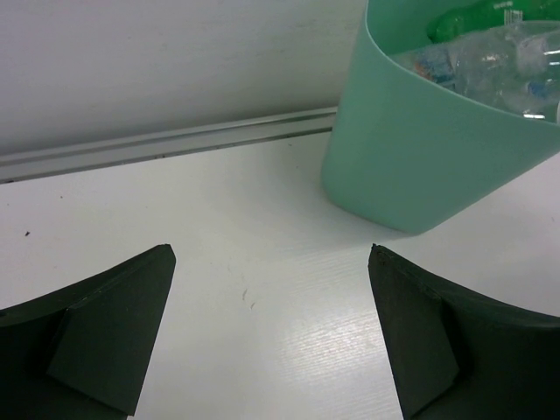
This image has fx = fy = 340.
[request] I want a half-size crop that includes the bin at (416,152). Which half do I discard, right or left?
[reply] Left.
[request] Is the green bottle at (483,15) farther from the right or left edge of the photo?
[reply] Left.
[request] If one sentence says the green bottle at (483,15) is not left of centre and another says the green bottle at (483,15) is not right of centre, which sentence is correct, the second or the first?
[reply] The first.
